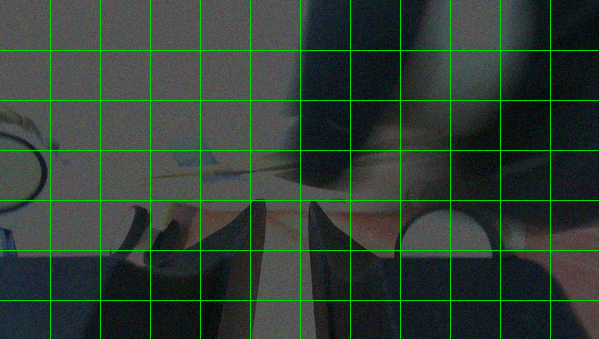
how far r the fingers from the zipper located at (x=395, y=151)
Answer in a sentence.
The distance from the fingertips to the zipper located at (x=395, y=151) is 2.3 in.
